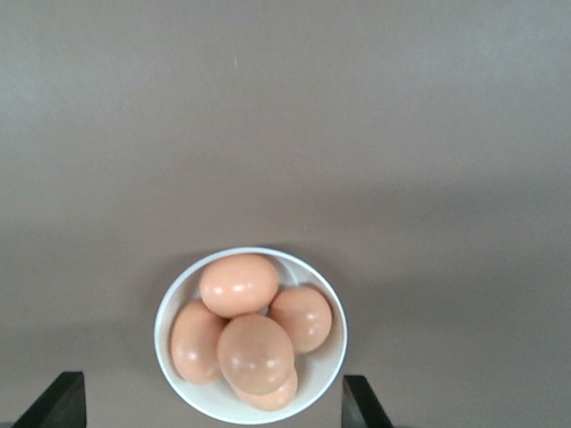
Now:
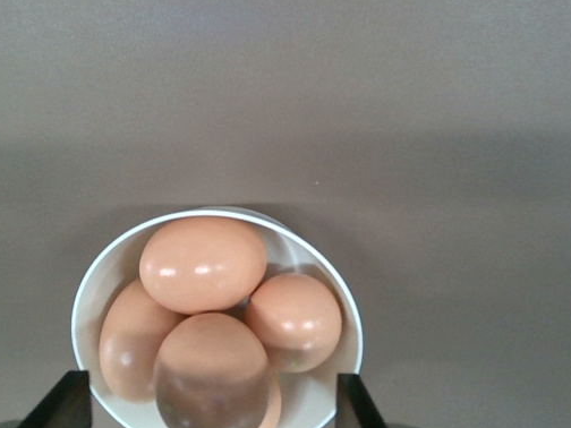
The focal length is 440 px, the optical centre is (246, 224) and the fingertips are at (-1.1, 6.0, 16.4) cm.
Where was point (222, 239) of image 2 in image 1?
[250, 267]
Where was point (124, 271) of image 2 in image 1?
[182, 297]
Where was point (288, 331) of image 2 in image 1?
[298, 322]
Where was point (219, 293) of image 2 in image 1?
[251, 302]
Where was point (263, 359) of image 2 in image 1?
[285, 338]
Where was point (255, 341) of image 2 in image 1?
[280, 329]
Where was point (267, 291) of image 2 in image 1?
[281, 299]
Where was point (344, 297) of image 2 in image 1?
[332, 298]
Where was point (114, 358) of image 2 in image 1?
[184, 355]
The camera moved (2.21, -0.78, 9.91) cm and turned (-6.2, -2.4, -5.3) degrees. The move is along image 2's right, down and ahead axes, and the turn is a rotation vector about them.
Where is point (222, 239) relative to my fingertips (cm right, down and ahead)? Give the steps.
Same point in image 1: (250, 267)
Lens distortion: small
With the camera's turn undone = (250, 267) rotated by (6.2, 2.4, 5.3) degrees = (267, 220)
Disparity in x = 267 - 222 = 45 px
Pixels from centre = 267 - 246 = 21 px
Depth = (focal length × move right - pixels from centre × move ahead) / disparity = (440 × 2.21 - 21 × 9.91) / 45 = (972.4 - 208.11) / 45 = 764.29 / 45 = 17.0 cm
Right of the camera = (x - centre x) × depth / focal length = (222 - 246) × 17.0 / 440 = -0.9 cm
Down from the camera = (y - centre y) × depth / focal length = (239 - 224) × 17.0 / 440 = 0.6 cm
From the fingertips = (right, down, depth) - fingertips = (-0.9, 0.6, 17.0) - (-1.1, 6.0, 16.4) = (0.2, -5.4, 0.6) cm
Between the fingers? no
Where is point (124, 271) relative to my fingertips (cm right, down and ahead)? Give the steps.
Same point in image 1: (182, 297)
Lens distortion: small
With the camera's turn undone = (182, 297) rotated by (6.2, 2.4, 5.3) degrees = (197, 243)
Disparity in x = 197 - 124 = 73 px
Pixels from centre = 197 - 246 = -49 px
Depth = (focal length × move right - pixels from centre × move ahead) / disparity = (440 × 2.21 - (-49) × 9.91) / 73 = (972.4 - (-485.59)) / 73 = 1457.99 / 73 = 20.0 cm
Right of the camera = (x - centre x) × depth / focal length = (124 - 246) × 20.0 / 440 = -5.5 cm
Down from the camera = (y - centre y) × depth / focal length = (271 - 224) × 20.0 / 440 = 2.1 cm
From the fingertips = (right, down, depth) - fingertips = (-5.5, 2.1, 20.0) - (-1.1, 6.0, 16.4) = (-4.4, -3.9, 3.6) cm
Between the fingers? no
